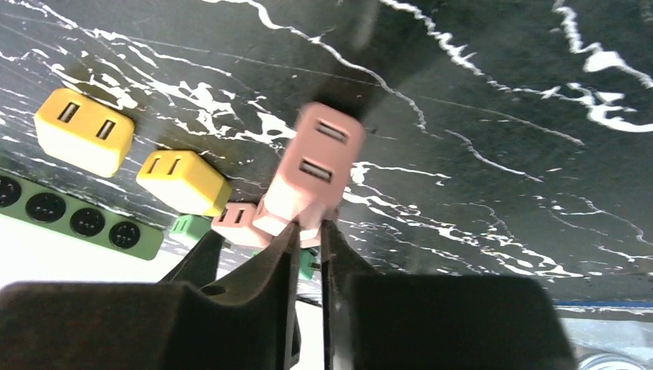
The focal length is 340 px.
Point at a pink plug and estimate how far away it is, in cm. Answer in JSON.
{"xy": [311, 177], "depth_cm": 12.7}
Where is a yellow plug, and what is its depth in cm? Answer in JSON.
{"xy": [85, 132], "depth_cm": 17.3}
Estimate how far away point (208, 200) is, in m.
0.216
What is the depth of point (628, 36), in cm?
8.4
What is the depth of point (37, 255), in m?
0.612
